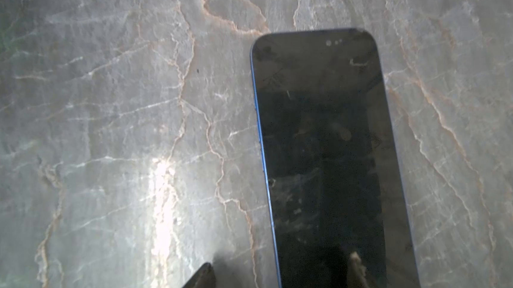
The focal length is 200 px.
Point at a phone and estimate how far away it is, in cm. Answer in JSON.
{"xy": [338, 205], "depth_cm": 10.7}
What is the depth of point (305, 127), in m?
0.11
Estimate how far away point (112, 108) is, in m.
0.10
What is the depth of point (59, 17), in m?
0.11
